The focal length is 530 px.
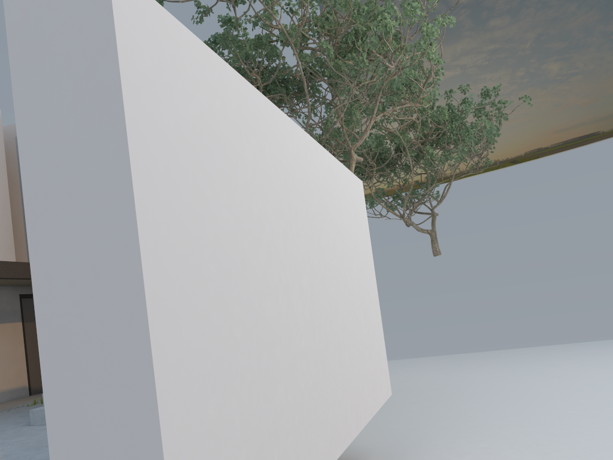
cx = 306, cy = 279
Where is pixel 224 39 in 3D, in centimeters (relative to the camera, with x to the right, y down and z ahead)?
(-106, -309, 681)

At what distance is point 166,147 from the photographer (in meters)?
2.08

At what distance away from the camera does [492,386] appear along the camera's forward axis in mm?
8811

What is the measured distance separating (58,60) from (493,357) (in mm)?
11994

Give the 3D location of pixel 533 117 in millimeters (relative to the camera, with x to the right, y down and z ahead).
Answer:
(7297, -5229, 16976)

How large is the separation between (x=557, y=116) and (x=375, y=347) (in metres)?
14.5

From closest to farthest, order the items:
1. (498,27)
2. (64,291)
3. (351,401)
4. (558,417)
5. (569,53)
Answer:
(64,291), (351,401), (558,417), (569,53), (498,27)

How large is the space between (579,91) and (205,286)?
1730cm

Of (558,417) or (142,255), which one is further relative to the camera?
(558,417)

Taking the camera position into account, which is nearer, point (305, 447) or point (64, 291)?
point (64, 291)

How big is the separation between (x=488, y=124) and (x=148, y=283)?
10.8 meters

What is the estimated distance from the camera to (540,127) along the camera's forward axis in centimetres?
1685

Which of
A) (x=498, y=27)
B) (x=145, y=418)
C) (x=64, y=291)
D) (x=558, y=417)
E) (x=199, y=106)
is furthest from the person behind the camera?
(x=498, y=27)

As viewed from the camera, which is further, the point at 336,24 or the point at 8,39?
the point at 336,24

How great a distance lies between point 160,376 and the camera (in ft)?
6.00

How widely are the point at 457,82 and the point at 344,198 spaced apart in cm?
1566

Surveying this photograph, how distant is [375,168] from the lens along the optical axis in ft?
43.0

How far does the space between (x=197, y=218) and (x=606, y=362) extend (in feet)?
32.0

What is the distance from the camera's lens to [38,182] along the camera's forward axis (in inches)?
77.3

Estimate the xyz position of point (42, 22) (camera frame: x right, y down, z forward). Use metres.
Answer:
(-0.98, -0.96, 1.97)

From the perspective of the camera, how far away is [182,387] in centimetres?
194

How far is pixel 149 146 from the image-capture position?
1.96 meters

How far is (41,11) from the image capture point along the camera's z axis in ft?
6.46
